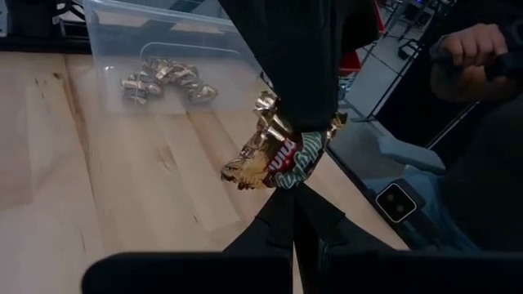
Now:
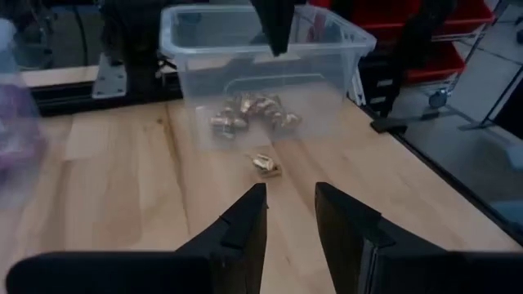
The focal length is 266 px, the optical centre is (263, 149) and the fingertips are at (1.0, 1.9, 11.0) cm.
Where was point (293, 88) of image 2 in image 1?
[211, 62]
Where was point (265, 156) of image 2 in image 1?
[179, 124]
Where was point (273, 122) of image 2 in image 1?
[189, 93]
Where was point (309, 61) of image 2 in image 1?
[228, 37]
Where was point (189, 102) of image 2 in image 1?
[99, 59]
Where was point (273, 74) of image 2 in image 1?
[192, 44]
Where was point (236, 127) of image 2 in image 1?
[150, 93]
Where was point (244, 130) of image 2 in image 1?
[158, 97]
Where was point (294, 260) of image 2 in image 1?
[201, 218]
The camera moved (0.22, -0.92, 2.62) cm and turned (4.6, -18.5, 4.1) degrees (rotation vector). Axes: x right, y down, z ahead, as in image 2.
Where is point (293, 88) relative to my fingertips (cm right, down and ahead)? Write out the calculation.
Same point in image 1: (211, 62)
Lens distortion: small
With the camera's turn undone = (211, 62) rotated by (-4.6, 18.5, -4.1) degrees = (293, 87)
Shift in y = 87 - 88 = -1 px, too small to triangulate
Depth by eye: about 33.7 cm
Right of the camera = (x - centre x) * depth / focal length = (293 - 263) * 33.7 / 266 = 3.8 cm
Down from the camera = (y - centre y) * depth / focal length = (88 - 149) * 33.7 / 266 = -7.7 cm
From the fingertips = (right, down, depth) - fingertips = (3.8, -7.7, 33.7) - (1.0, 1.9, 11.0) = (2.8, -9.6, 22.7) cm
If I closed now, would that point be between the fingertips? no
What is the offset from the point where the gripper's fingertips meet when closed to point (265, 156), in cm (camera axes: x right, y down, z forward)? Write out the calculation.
Same point in image 1: (179, 124)
Lens distortion: small
With the camera's turn undone = (179, 124) rotated by (-4.6, 18.5, -4.1) degrees = (267, 149)
Shift in y = 149 - 156 = -7 px, too small to triangulate
Depth by eye: about 34.9 cm
Right of the camera = (x - centre x) * depth / focal length = (265 - 263) * 34.9 / 266 = 0.3 cm
Down from the camera = (y - centre y) * depth / focal length = (156 - 149) * 34.9 / 266 = 0.9 cm
From the fingertips = (right, down, depth) - fingertips = (0.3, 0.9, 34.9) - (1.0, 1.9, 11.0) = (-0.7, -1.0, 23.9) cm
If I closed now, would that point be between the fingertips? no
